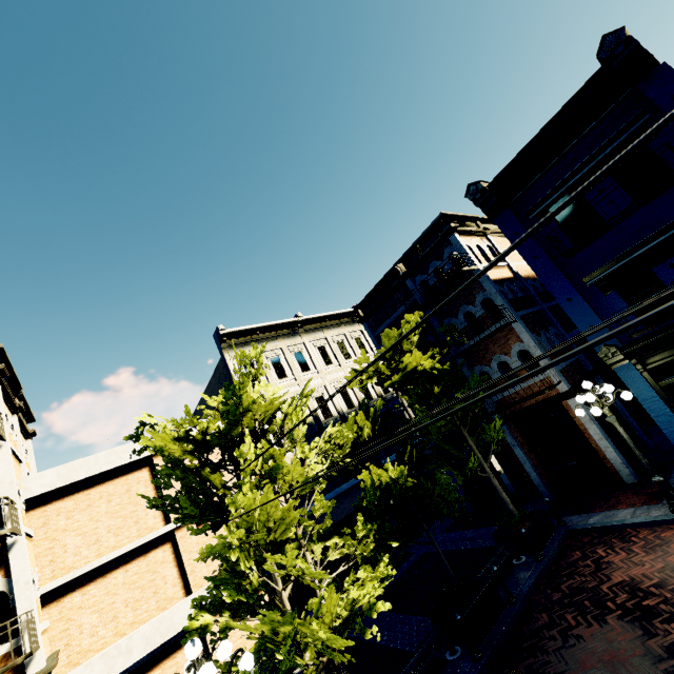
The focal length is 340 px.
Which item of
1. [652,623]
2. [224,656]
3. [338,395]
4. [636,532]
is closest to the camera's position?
[224,656]

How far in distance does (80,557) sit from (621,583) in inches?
588

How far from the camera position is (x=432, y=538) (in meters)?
9.05

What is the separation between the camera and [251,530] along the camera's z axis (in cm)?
618

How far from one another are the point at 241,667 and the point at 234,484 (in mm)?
2830

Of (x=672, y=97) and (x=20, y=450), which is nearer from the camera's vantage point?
(x=672, y=97)

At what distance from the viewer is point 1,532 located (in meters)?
7.61

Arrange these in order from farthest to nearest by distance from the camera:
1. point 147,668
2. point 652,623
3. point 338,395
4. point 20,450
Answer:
point 338,395, point 20,450, point 147,668, point 652,623

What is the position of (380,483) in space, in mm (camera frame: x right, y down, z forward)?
(1172, 3940, 9039)

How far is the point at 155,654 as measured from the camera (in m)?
10.4

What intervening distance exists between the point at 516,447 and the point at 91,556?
15.9 m

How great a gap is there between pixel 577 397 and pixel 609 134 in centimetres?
796

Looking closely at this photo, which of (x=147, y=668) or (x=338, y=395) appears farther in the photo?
(x=338, y=395)

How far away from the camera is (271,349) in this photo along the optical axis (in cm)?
1942

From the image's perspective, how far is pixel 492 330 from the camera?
1394 centimetres

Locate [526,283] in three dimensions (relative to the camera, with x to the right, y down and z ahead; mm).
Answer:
(8686, -2444, 15484)

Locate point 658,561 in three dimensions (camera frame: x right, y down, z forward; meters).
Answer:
(7.21, 5.04, 7.55)

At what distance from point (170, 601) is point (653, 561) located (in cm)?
1372

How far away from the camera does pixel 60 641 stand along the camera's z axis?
9664 mm

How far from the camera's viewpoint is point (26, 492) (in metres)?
10.7

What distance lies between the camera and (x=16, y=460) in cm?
1094

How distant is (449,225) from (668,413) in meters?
9.62

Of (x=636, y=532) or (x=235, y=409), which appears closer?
(x=235, y=409)
